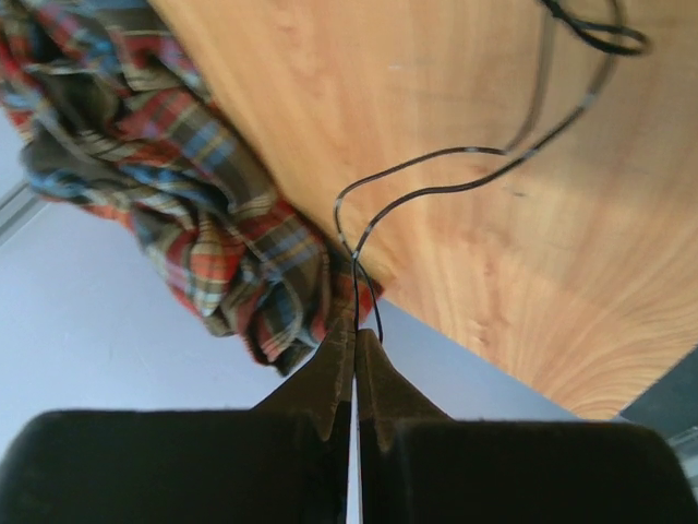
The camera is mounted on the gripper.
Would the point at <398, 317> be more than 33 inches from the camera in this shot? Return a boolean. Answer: false
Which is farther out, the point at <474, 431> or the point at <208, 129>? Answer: point at <208, 129>
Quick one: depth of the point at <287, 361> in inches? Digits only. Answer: 14.2
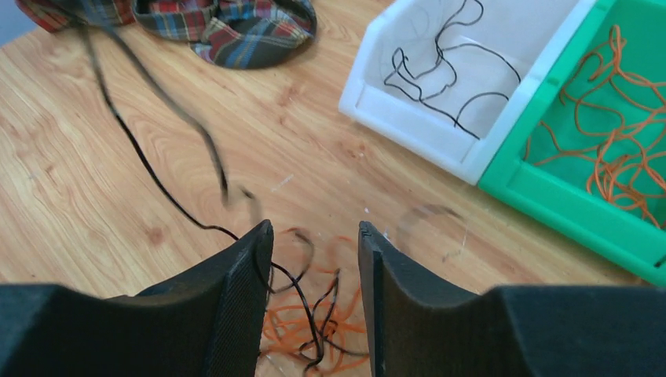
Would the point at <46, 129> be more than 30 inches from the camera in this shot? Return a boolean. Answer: false
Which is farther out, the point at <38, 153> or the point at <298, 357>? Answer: point at <38, 153>
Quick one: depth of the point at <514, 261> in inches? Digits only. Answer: 9.1
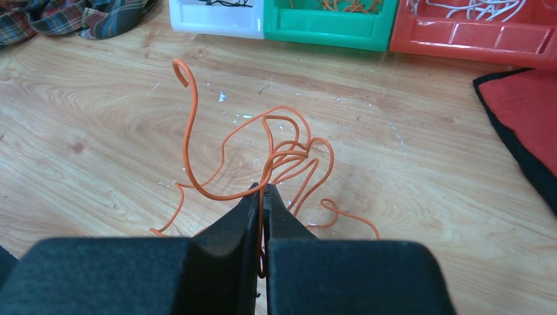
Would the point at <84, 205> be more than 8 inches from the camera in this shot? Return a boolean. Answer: true
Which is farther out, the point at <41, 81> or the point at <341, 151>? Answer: point at <41, 81>
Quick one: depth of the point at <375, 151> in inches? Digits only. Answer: 9.2
